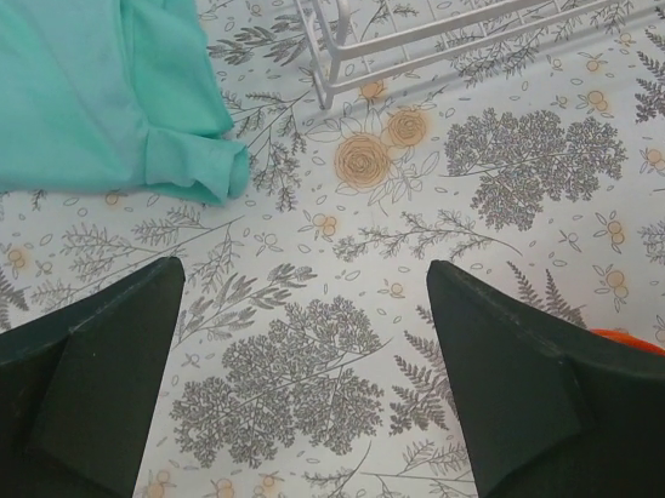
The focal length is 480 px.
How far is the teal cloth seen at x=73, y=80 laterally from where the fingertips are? 15.3 centimeters left.
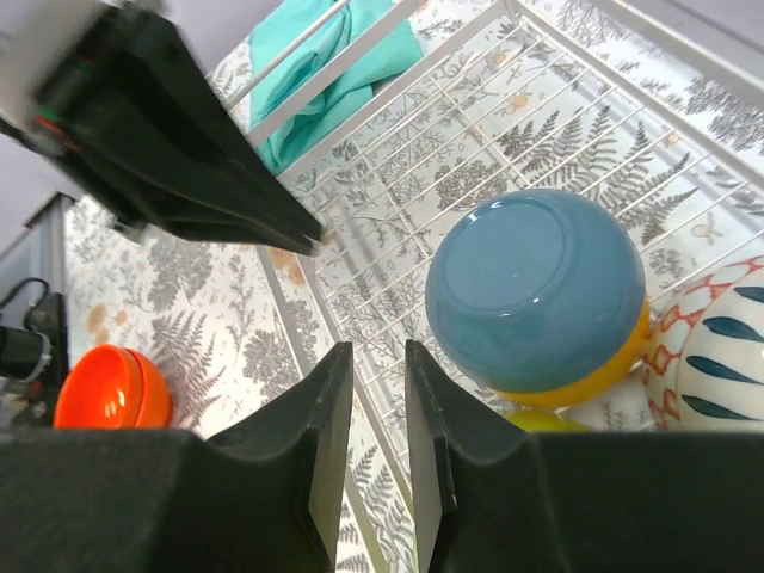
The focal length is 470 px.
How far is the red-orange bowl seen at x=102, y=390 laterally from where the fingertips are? 27.9 centimeters left.
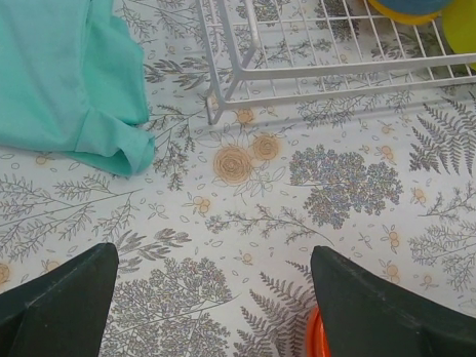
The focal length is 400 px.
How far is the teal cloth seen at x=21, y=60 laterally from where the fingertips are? 17.4 centimeters left.
